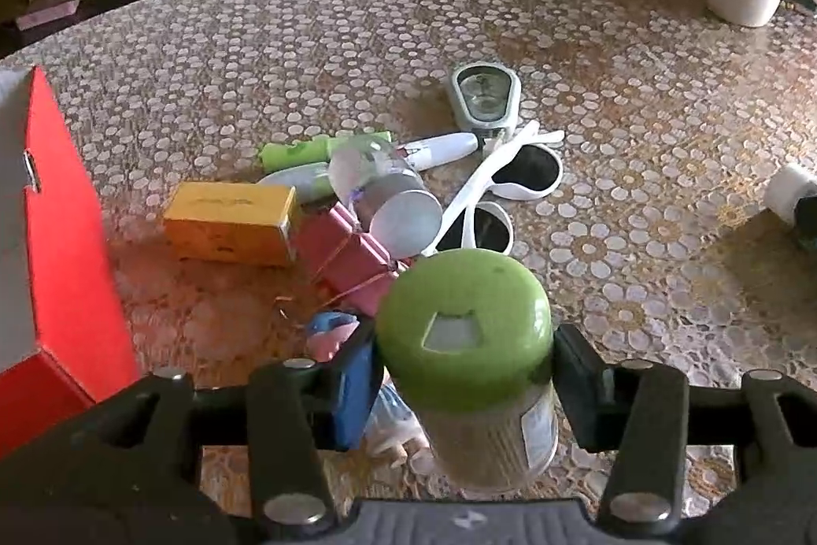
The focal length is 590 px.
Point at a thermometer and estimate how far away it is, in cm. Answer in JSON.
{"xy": [485, 94], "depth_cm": 39.5}
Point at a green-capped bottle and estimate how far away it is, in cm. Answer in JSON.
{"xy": [471, 363], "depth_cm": 12.2}
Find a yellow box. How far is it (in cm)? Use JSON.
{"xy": [230, 221], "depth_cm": 28.0}
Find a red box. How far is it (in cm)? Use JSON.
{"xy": [72, 235], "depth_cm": 22.7}
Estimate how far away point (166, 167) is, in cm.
35.8
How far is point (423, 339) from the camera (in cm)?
12.6
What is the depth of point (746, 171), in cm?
36.5
